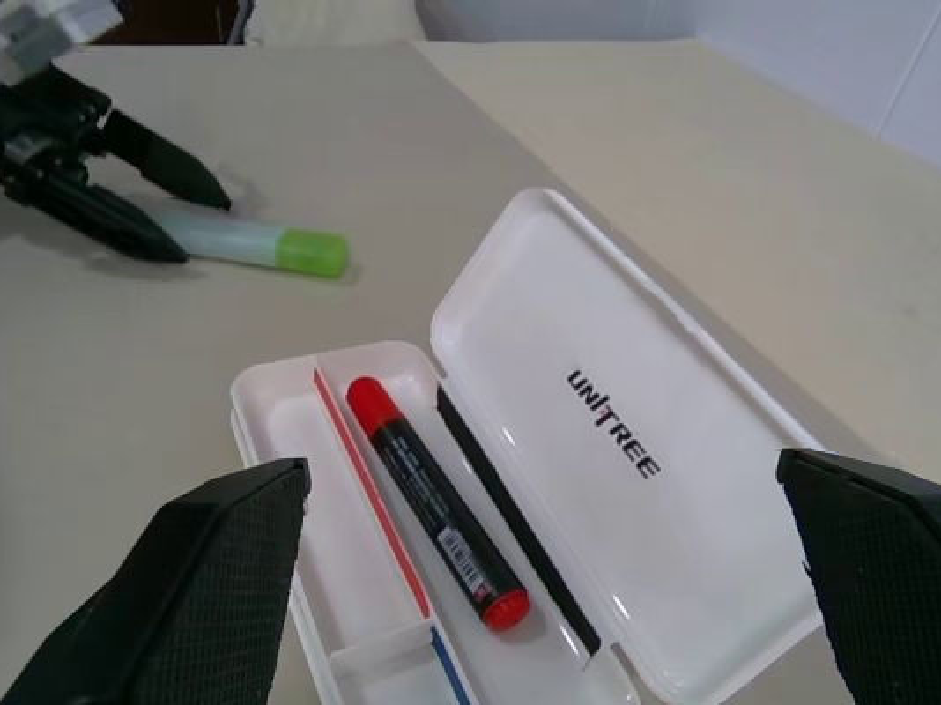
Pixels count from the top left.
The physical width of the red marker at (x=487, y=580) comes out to 0.7in.
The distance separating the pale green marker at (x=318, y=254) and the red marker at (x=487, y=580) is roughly 8.5in.
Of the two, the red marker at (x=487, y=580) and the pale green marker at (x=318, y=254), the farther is the pale green marker.
